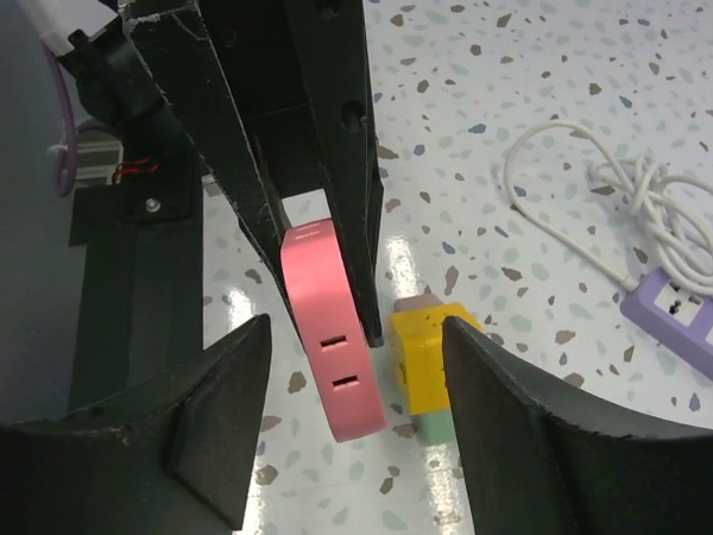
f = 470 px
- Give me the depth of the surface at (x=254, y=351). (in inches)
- The camera sees the surface at (x=254, y=351) at a depth of 4.9 inches.
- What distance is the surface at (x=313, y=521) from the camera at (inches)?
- By my estimate, the surface at (x=313, y=521) is 14.2 inches from the camera.
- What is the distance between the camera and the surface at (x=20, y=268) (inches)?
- The distance between the lens and the surface at (x=20, y=268) is 17.3 inches.
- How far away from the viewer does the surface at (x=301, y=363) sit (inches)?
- Relative to the camera, the surface at (x=301, y=363) sits at a depth of 16.2 inches.
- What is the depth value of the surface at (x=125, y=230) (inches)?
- Relative to the camera, the surface at (x=125, y=230) sits at a depth of 18.0 inches.
